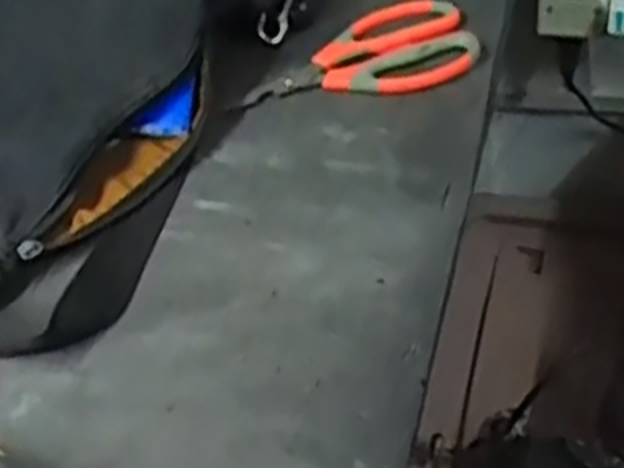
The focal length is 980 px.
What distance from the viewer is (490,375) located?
42.41 inches

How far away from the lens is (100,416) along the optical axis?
1.585ft

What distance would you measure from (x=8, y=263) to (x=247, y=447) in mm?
182

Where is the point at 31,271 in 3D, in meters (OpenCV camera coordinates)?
(-0.157, 0.021, 0.548)

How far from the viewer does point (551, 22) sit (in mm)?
845

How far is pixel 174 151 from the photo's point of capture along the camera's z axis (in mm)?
608

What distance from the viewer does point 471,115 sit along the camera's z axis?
58.2 centimetres

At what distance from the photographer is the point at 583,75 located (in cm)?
88.8

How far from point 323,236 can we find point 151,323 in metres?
0.104

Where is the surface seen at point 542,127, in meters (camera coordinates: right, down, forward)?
(0.235, -0.109, 1.006)

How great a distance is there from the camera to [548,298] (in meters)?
1.009

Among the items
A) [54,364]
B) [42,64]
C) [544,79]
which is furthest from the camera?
[544,79]

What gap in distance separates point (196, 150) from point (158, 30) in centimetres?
8.0

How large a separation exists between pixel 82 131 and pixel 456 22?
0.837 feet

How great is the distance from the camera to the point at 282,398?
0.475 m

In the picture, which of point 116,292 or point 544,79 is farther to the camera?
point 544,79

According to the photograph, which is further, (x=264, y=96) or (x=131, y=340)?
(x=264, y=96)

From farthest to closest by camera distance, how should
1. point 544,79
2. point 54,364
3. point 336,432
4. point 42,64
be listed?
point 544,79, point 42,64, point 54,364, point 336,432

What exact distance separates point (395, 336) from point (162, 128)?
21.9 centimetres

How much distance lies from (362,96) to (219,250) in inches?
5.58

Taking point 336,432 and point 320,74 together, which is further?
point 320,74

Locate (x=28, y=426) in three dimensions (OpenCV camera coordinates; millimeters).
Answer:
(-139, 94, 484)

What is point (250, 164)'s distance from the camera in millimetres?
593
